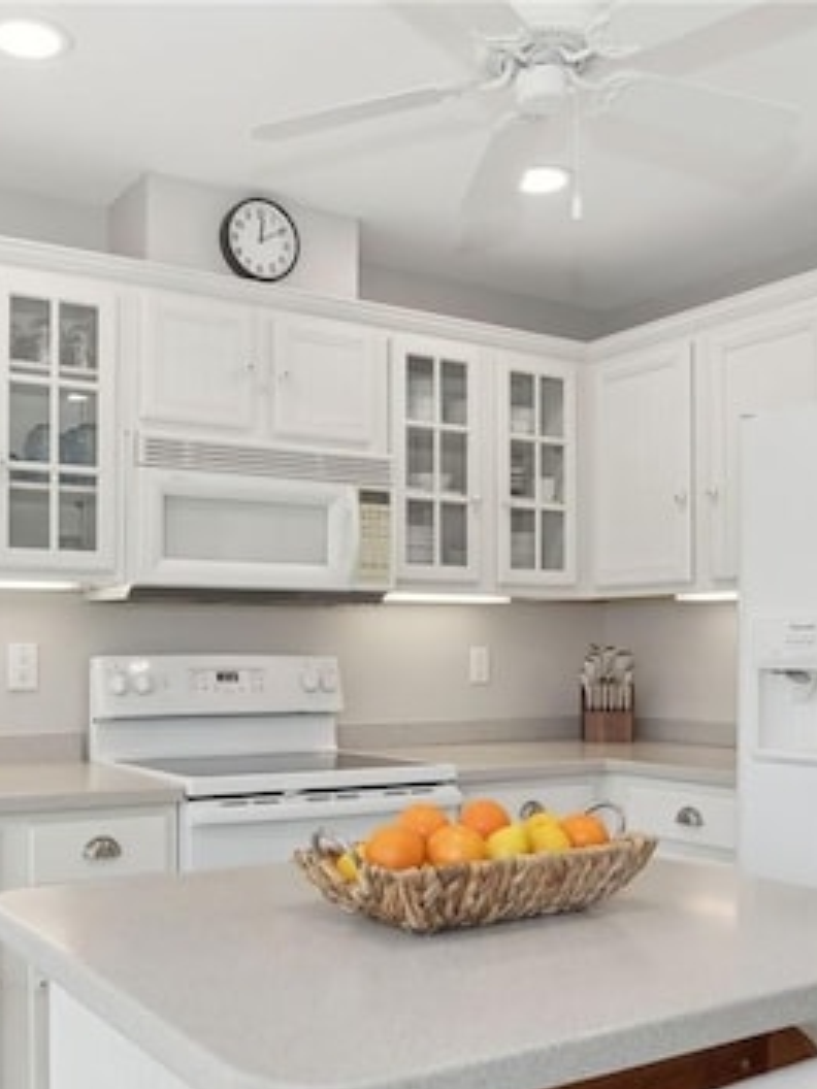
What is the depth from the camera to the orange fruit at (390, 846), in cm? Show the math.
Edge pixels: (361, 846), (427, 846)
Physical size across the line of sight ~ 7.5 cm
Size in the image = 427 - 361 = 66 px
Focal length ~ 1240 px
Depth = focal length * physical size / size in the image = 1240 * 7.5 / 66 = 140.9 cm
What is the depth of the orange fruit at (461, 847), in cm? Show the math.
Edge pixels: (427, 845), (486, 845)
Physical size across the line of sight ~ 6.7 cm
Size in the image = 486 - 427 = 59 px
Depth = focal length * physical size / size in the image = 1240 * 6.7 / 59 = 140.8 cm
